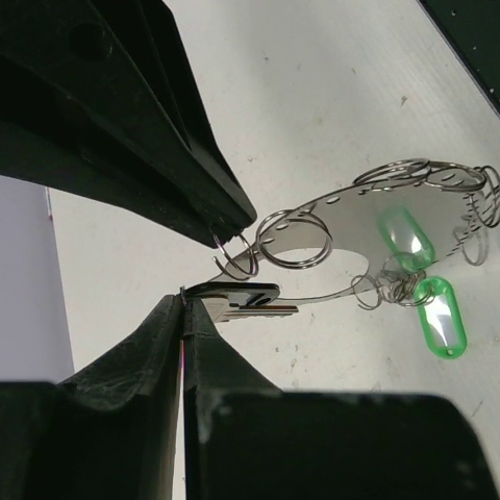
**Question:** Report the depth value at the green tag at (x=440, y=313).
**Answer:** 26.7 cm

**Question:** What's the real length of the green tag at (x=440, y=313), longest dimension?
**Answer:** 4.9 cm

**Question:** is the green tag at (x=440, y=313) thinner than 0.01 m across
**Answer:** no

